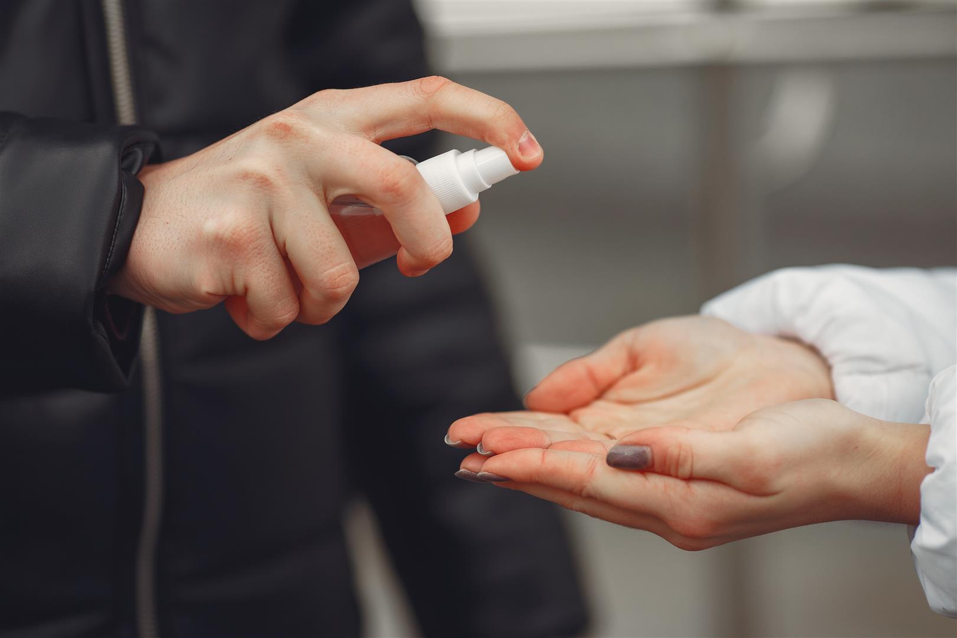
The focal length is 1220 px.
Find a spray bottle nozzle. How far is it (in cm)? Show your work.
Position in the image: (464, 174)
Edge pixels: (426, 183), (511, 163)
Size in the image = √((511 - 426)² + (183 - 163)²) = 87 px
Real size ≈ 3.6 cm
Distance from the camera = focal length × real size / size in the image = 1220 × 3.6 / 87 = 50.5 cm
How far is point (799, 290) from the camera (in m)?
0.623
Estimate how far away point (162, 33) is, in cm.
64.6
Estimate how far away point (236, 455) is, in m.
0.695
